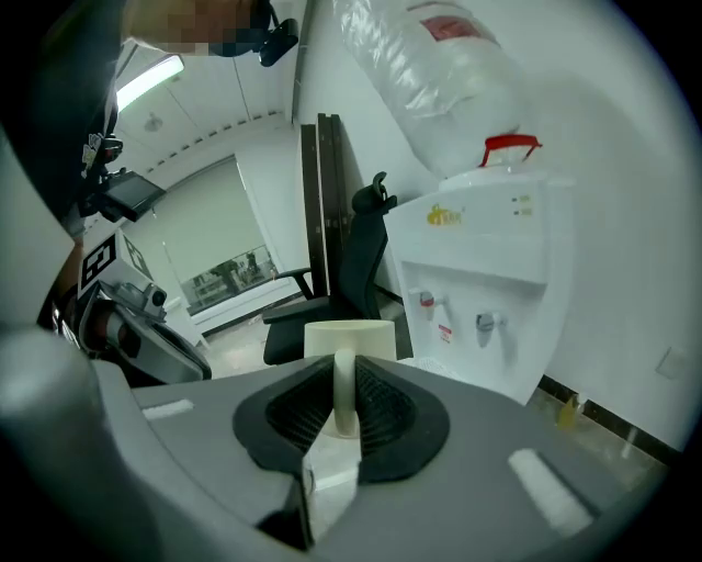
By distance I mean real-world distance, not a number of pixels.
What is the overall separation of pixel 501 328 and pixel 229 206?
9.794ft

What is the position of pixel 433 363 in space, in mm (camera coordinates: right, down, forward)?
(208, 210, 359)

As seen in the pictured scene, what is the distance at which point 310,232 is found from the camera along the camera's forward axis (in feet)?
3.940

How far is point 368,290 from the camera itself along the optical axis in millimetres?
693

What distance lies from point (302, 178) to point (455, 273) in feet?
4.153

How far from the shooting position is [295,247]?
2343 mm

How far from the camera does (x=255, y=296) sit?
239.9cm

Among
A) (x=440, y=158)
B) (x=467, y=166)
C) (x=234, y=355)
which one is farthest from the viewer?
(x=234, y=355)

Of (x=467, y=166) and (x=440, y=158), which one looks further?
(x=440, y=158)

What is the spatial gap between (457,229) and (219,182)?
10.058 ft

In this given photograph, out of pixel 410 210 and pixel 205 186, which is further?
pixel 205 186

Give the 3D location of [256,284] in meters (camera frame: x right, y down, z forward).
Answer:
(-1.516, 0.089, 2.470)

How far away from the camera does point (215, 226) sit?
2054mm

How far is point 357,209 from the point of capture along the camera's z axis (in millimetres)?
936

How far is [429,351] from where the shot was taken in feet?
1.231

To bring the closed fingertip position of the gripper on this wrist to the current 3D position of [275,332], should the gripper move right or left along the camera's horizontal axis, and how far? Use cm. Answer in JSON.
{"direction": "left", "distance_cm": 33.9}

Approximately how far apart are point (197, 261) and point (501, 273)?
127.29 inches

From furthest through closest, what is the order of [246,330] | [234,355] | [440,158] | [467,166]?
[246,330], [234,355], [440,158], [467,166]

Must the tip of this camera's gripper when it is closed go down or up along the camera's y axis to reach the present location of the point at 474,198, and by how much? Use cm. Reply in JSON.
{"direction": "up", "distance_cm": 13.8}

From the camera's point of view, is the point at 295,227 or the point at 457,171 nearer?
the point at 457,171

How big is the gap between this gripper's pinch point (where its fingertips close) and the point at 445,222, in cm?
19.5

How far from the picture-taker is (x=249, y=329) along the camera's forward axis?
2.106 m

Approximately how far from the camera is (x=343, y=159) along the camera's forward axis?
1.108 metres

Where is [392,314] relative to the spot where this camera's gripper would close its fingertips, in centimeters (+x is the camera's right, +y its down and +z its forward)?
(38.4, 26.1, 132.6)

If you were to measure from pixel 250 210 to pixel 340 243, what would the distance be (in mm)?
1873

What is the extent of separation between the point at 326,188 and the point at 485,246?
1159mm

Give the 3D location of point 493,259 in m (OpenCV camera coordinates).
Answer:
(0.154, -0.021, 0.145)
